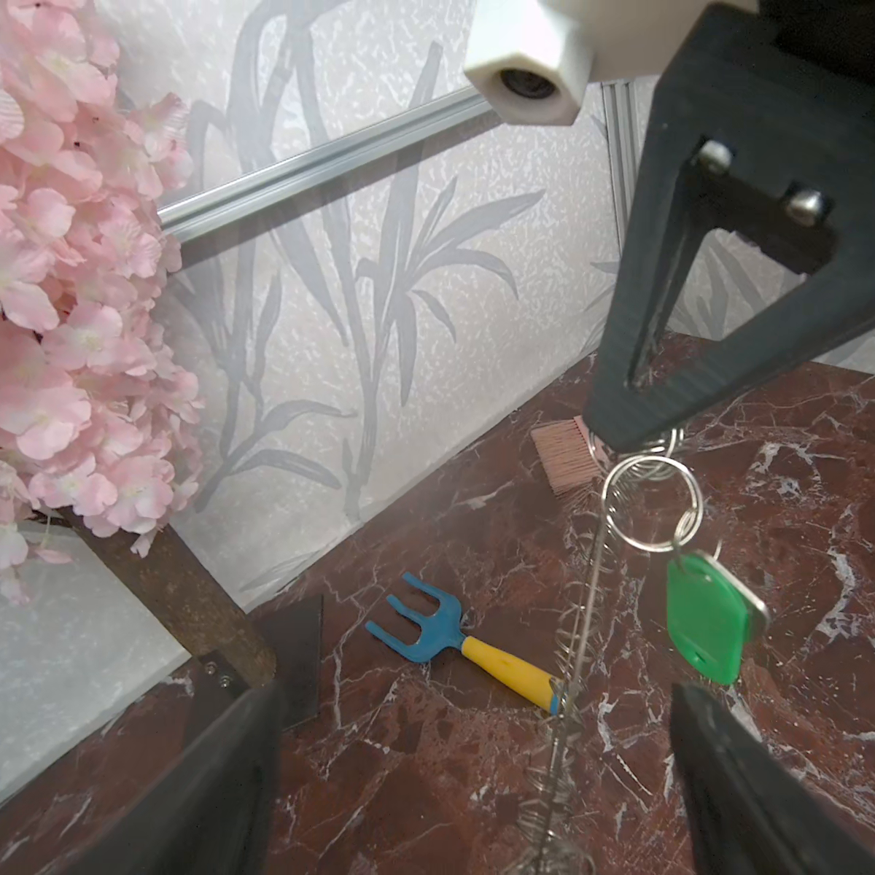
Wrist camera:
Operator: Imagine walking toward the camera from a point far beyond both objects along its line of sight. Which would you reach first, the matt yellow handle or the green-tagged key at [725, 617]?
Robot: The matt yellow handle.
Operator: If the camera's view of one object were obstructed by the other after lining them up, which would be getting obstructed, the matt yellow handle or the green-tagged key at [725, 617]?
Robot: The matt yellow handle.
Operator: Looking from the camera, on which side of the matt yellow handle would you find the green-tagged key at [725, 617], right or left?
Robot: Right.
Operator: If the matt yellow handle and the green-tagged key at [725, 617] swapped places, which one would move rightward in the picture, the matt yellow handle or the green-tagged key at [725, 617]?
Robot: The matt yellow handle.
